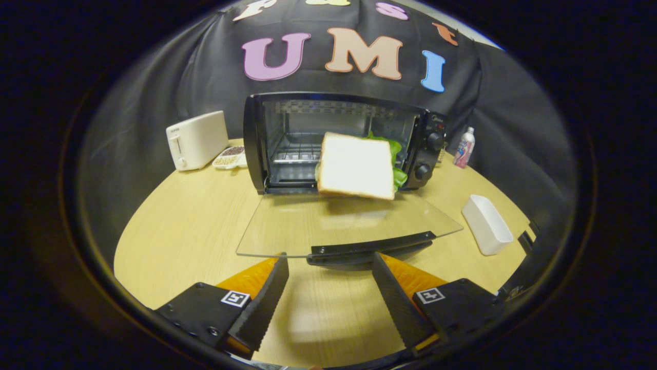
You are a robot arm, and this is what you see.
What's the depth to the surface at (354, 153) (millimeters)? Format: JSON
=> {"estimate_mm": 213}
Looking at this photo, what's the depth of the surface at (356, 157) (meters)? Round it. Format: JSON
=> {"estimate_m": 0.21}
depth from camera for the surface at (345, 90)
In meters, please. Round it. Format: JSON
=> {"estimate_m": 0.60}
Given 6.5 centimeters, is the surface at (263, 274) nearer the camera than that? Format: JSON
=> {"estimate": false}
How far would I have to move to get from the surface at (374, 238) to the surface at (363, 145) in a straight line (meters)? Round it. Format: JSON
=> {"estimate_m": 0.15}
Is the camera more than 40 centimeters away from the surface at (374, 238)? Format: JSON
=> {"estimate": false}
